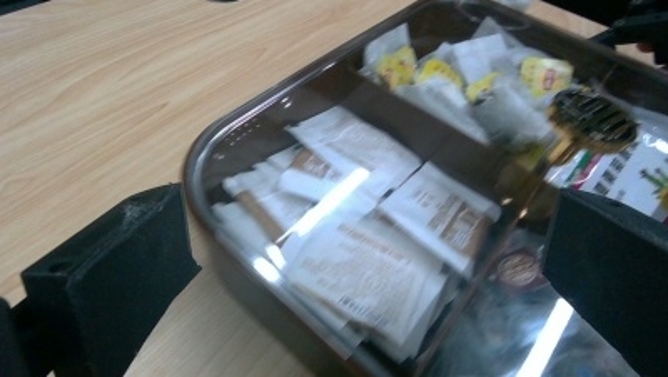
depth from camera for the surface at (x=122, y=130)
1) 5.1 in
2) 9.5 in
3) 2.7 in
2

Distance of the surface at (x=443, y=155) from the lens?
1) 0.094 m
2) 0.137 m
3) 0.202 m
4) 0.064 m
3

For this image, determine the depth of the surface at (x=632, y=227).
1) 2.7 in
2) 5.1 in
1

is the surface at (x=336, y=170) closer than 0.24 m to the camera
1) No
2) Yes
2

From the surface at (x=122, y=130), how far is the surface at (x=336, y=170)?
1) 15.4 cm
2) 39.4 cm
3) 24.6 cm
1

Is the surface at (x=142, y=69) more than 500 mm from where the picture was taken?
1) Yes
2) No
2

